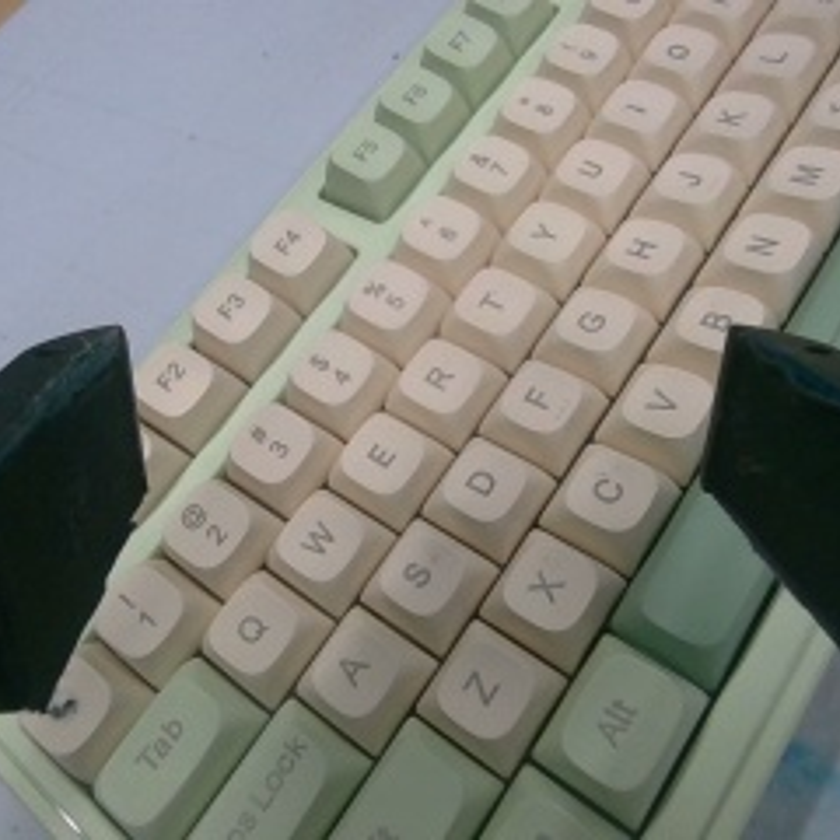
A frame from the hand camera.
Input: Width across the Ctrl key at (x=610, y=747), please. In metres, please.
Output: 0.017 metres
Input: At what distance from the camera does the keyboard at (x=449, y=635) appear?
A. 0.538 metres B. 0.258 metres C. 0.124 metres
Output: C
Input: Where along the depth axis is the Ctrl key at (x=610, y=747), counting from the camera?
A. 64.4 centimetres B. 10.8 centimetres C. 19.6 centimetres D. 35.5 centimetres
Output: B
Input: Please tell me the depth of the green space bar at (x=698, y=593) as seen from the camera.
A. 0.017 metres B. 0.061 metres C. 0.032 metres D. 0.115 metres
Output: D
